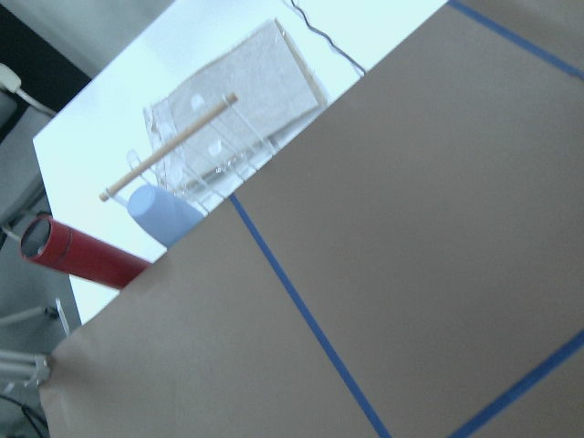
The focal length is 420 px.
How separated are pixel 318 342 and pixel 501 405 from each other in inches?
7.32

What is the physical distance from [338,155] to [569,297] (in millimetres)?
291

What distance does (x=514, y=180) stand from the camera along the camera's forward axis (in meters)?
0.439

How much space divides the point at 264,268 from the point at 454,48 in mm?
362

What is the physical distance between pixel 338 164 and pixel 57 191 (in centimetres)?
69.1

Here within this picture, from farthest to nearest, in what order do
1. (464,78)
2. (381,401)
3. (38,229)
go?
(38,229)
(464,78)
(381,401)

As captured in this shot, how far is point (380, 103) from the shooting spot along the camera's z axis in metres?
0.542

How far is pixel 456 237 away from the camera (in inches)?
17.41

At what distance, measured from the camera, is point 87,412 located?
56.1 centimetres

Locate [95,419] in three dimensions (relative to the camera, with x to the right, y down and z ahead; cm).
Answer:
(-25.7, 25.8, 55.2)

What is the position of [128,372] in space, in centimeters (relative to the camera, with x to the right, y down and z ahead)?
(-21.7, 20.0, 56.0)

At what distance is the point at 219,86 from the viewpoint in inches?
32.60

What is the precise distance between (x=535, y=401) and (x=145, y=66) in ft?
3.150

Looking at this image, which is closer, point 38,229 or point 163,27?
point 38,229

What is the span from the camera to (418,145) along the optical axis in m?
0.498

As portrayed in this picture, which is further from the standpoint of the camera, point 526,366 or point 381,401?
point 381,401

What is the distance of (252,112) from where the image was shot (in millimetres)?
762

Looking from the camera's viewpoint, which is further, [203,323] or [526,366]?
[203,323]

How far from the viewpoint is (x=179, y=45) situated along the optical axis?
948 mm

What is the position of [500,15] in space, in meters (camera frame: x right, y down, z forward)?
(0.256, -0.253, 0.520)

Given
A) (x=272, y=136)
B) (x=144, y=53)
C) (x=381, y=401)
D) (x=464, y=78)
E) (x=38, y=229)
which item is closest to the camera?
(x=381, y=401)

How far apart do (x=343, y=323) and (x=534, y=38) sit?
394mm

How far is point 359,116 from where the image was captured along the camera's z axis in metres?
0.549
